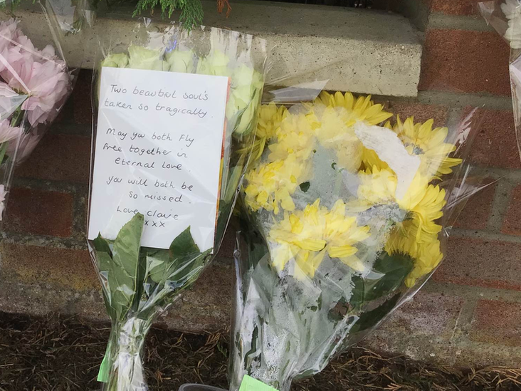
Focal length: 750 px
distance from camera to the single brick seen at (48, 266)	89.9 centimeters
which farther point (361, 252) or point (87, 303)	point (87, 303)
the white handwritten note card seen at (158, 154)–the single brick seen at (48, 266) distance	30.0 centimeters
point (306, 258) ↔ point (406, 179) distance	11.0 centimeters
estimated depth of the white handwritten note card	66.2 centimeters
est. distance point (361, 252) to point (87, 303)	38.1 centimeters
